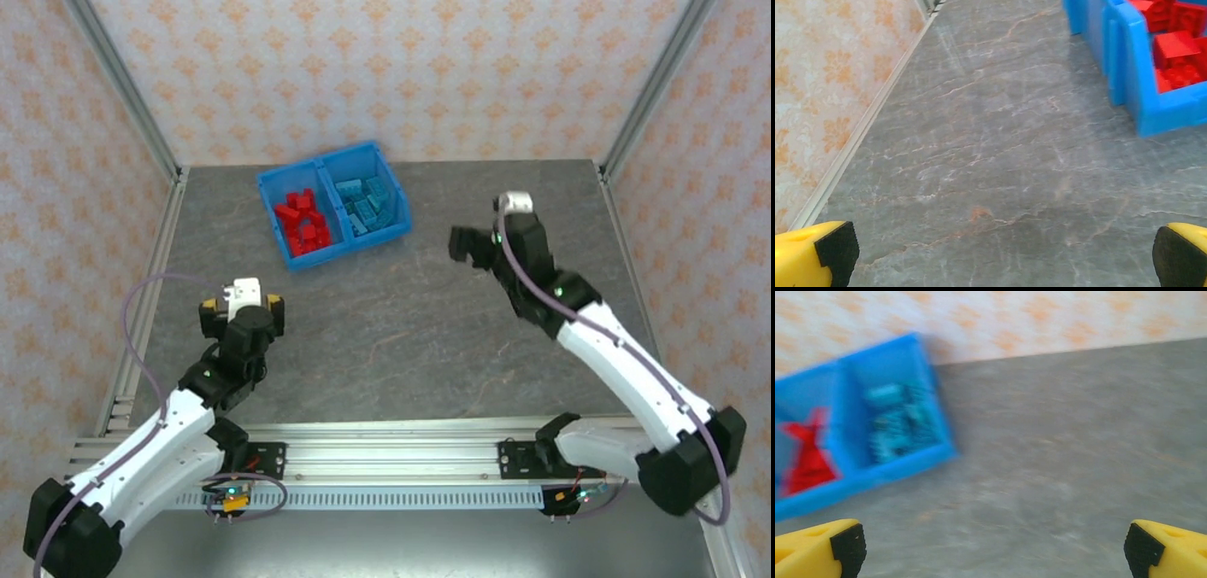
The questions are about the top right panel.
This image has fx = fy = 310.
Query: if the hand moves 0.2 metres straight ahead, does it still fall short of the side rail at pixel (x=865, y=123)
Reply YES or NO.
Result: YES.
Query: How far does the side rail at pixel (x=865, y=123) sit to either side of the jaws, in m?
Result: Left by 0.183 metres.
